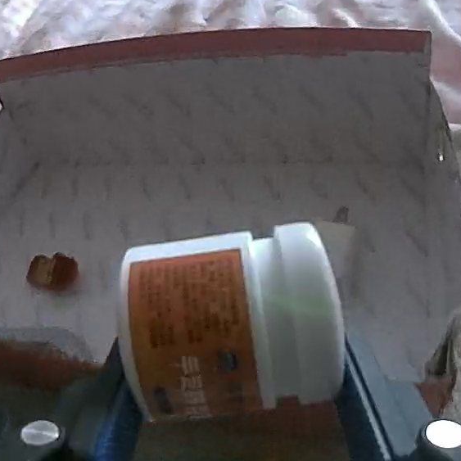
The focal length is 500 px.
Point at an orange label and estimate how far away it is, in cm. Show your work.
Pixel: (191, 327)
Endpoints: (180, 256), (202, 417)
Span in the image = √((202 − 180)² + (417 − 256)²) = 162 px
True span ≈ 3.2 cm
Distance = focal length × true span / span in the image = 500 × 3.2 / 162 = 9.9 cm
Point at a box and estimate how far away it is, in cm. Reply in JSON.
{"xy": [118, 146], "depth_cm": 32.2}
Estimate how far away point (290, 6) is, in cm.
44.9
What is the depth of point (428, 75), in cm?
23.0
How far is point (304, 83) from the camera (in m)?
0.26
